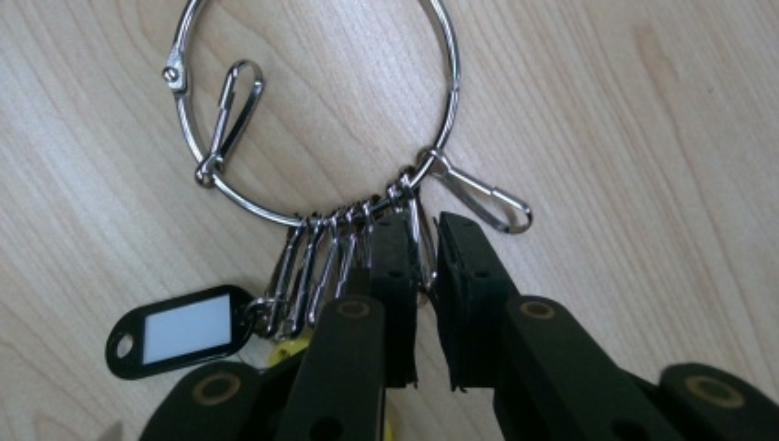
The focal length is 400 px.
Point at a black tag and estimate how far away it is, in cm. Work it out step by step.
Pixel: (182, 331)
Endpoints: (105, 350), (244, 315)
Size in the image = sqrt((244 - 105)**2 + (350 - 315)**2) = 143 px
Actual size ~ 4.3 cm
Distance = focal length * actual size / size in the image = 400 * 4.3 / 143 = 12.0 cm
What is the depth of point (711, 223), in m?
0.124
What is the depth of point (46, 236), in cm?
12.1
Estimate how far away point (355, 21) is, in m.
0.119
